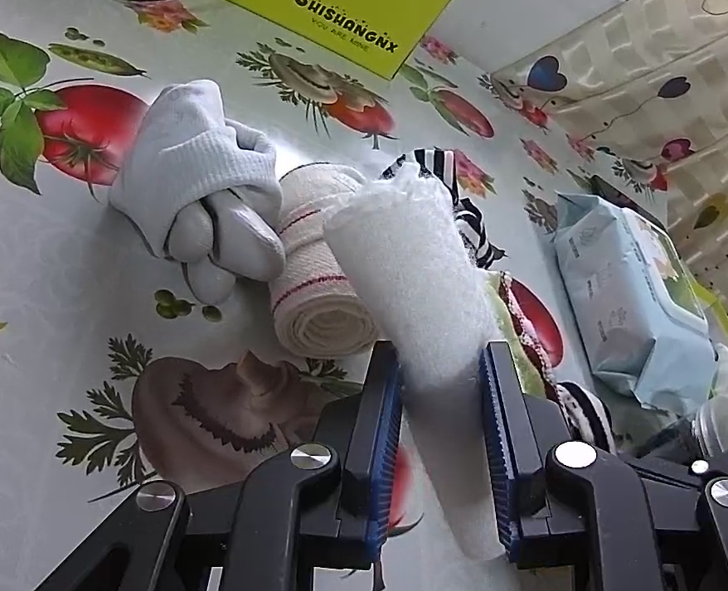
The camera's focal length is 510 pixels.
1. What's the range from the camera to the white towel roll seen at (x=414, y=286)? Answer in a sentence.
It's roughly 0.11m from the lens.
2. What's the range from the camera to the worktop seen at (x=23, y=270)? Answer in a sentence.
It's roughly 0.15m from the lens.
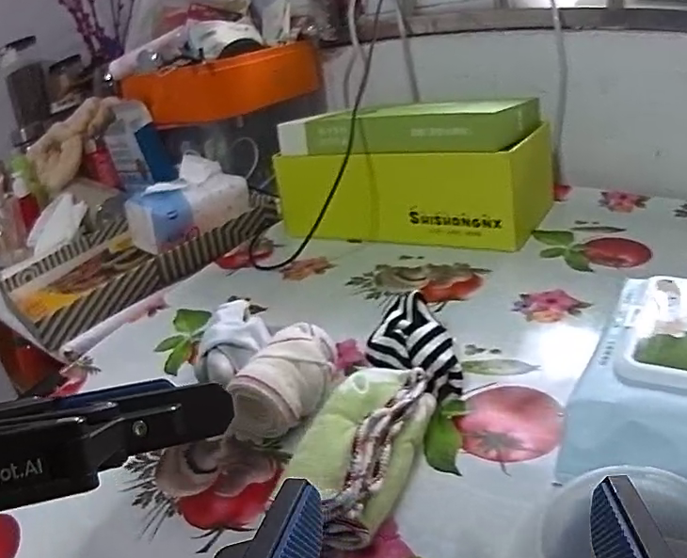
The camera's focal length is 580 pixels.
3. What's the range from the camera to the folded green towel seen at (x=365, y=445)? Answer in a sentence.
It's roughly 0.27m from the lens.
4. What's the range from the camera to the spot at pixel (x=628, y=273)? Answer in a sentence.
It's roughly 0.45m from the lens.
